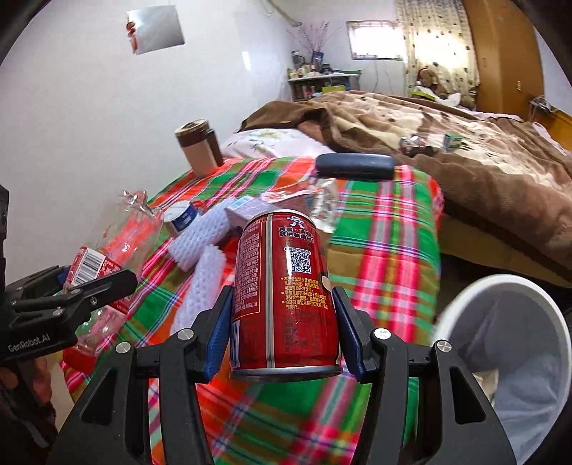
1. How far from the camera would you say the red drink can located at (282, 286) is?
~3.5 inches.
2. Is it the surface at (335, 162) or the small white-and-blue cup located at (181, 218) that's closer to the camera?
The small white-and-blue cup located at (181, 218).
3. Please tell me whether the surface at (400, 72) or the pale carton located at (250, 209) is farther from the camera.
The surface at (400, 72).
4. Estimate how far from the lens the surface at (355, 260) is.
~8.8 inches.
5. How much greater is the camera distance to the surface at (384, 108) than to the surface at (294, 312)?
~36.2 inches.
